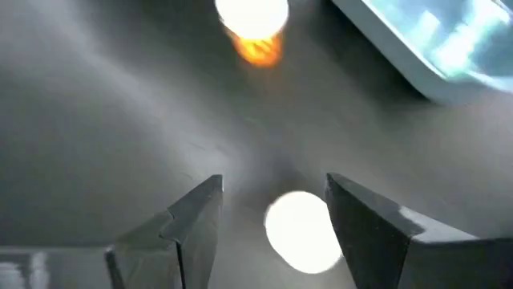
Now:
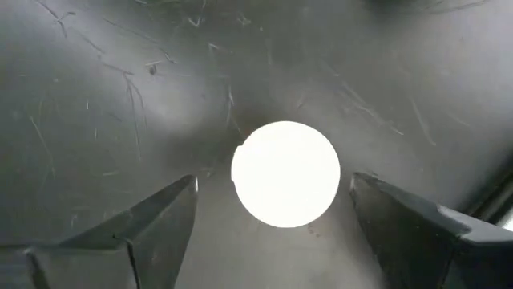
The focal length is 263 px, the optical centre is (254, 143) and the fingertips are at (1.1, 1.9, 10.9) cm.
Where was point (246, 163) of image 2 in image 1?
[276, 215]
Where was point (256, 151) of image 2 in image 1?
[286, 208]
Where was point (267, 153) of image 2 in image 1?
[292, 211]
